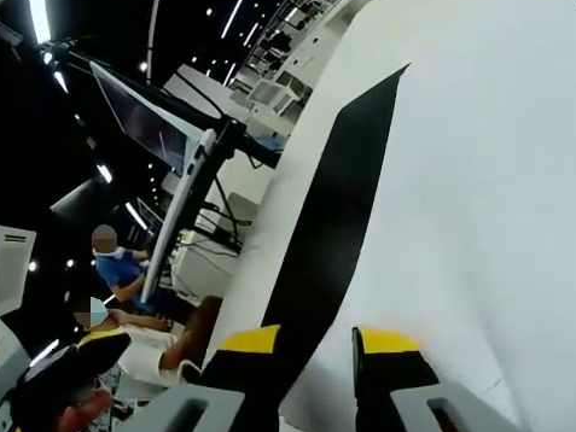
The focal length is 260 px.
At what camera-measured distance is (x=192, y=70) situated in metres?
4.036

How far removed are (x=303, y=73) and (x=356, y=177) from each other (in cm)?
265.5

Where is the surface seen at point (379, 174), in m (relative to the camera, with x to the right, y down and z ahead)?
(0.065, -0.030, 0.172)

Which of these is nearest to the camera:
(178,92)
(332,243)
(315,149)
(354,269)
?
(354,269)

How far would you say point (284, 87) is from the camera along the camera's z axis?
107.62 inches

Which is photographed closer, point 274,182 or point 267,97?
point 274,182

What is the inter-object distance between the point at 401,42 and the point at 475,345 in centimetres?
33.4

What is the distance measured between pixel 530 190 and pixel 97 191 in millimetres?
1853

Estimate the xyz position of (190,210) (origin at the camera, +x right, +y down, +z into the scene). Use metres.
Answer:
(-0.155, -0.009, 0.383)

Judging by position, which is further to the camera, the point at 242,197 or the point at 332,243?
the point at 242,197

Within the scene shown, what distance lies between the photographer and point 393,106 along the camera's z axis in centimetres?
19.7

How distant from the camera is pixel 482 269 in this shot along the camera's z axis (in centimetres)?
7.5

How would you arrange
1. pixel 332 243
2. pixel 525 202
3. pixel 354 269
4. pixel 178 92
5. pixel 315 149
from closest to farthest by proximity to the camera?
1. pixel 525 202
2. pixel 354 269
3. pixel 332 243
4. pixel 315 149
5. pixel 178 92

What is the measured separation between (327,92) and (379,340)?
0.427m

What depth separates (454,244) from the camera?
3.66 inches

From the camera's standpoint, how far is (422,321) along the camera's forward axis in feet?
0.294

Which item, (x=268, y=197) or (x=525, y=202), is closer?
(x=525, y=202)

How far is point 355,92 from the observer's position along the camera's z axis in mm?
298

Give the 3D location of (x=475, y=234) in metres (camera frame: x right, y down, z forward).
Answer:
(0.077, 0.008, 0.085)

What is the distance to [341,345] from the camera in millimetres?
126

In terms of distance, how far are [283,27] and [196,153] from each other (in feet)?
17.441

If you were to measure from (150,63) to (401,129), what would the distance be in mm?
4204

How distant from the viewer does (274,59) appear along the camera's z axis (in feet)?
14.038
